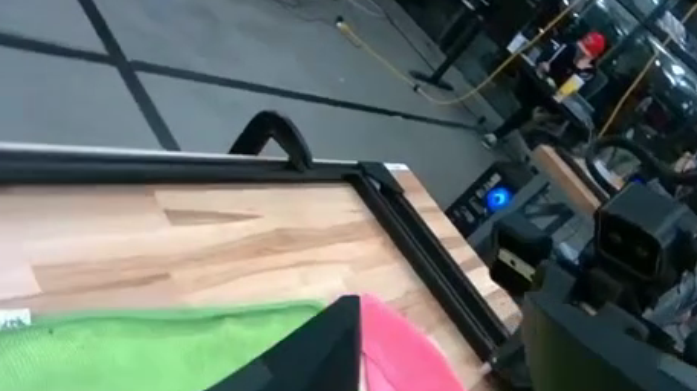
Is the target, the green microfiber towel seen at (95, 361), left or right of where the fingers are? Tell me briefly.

Left, as far as I can tell.

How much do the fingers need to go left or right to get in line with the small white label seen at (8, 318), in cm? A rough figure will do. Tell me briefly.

About 25 centimetres to the left.

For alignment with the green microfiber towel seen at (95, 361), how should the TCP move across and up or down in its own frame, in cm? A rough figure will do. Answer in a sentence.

Move the gripper 20 centimetres to the left and 13 centimetres down.

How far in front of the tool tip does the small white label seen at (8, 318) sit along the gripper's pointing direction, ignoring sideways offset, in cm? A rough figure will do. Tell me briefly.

17 centimetres ahead.

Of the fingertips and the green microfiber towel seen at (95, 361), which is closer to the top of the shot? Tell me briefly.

The fingertips are closer to the top edge than the green microfiber towel seen at (95, 361).

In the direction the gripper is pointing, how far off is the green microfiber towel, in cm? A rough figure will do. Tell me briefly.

17 centimetres forward.

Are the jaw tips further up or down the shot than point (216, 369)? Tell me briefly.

The jaw tips are further up in the shot.

